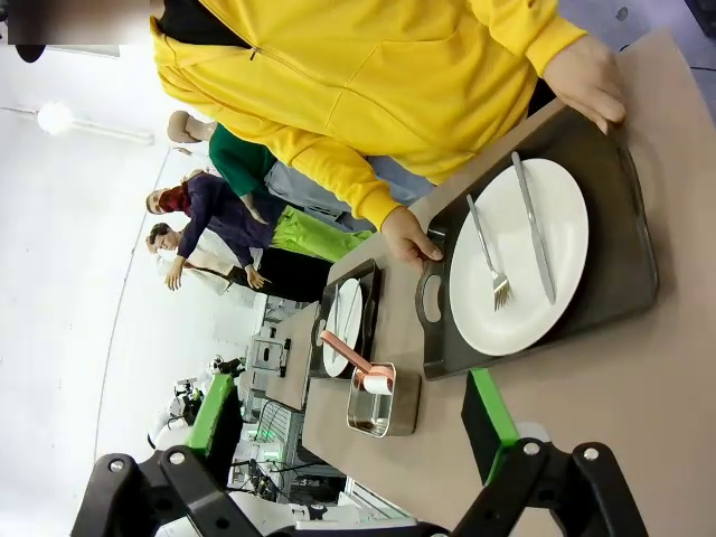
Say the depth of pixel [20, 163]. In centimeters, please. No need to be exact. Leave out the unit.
370
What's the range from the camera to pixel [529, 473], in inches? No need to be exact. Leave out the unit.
3
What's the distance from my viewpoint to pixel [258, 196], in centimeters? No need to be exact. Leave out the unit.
202
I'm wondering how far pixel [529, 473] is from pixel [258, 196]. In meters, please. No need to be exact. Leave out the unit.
2.06
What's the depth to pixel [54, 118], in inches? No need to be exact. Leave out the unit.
135
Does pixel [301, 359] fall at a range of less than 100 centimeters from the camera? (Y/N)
N
